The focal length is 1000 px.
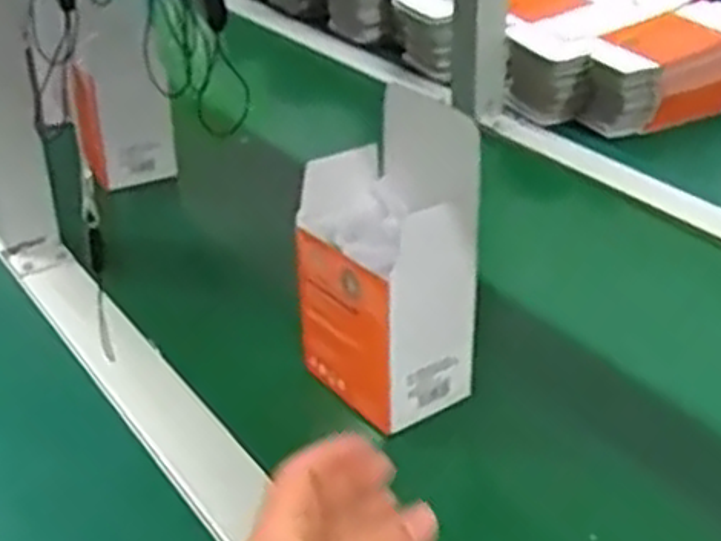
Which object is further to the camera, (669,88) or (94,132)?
(669,88)

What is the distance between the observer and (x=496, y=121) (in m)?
0.947

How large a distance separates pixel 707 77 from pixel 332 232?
52.5 cm

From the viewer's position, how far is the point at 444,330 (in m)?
0.557

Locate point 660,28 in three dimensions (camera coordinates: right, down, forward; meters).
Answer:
(0.295, -0.239, 0.957)

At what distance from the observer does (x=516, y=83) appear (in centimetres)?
99.8

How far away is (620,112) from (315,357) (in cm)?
44.7

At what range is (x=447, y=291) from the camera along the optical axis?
54.4cm

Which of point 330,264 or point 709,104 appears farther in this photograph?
point 709,104

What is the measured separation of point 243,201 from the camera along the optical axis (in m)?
0.919

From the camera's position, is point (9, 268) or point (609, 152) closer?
point (9, 268)

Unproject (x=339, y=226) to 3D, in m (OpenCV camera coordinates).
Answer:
(-0.012, -0.026, 0.575)

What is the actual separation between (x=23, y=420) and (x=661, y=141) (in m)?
0.675

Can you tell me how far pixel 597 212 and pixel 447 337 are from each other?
490 mm

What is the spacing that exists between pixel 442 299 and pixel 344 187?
9.0cm

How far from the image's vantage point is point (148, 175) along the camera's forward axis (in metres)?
0.852

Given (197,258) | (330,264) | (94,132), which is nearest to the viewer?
(330,264)

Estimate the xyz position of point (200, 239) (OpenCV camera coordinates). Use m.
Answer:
(-0.144, -0.028, 0.905)

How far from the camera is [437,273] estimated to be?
20.95 inches

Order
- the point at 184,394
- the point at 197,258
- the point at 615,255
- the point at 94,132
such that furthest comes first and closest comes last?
the point at 615,255, the point at 197,258, the point at 94,132, the point at 184,394

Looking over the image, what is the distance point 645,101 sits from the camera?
899mm

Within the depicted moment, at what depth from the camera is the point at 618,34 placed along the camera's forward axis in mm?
951
